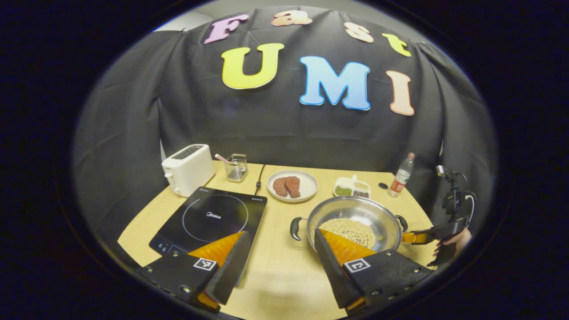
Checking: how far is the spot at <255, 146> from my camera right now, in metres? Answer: About 0.771 m from the camera.
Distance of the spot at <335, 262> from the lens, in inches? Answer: Estimated at 3.1 in.
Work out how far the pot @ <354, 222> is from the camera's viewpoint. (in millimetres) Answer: I'd estimate 370 mm.
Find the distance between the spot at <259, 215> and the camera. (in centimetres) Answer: It's about 37.1 cm away.
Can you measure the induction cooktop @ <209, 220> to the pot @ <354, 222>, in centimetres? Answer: It comes to 43.5 cm.
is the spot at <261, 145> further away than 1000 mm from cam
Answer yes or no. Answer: No.
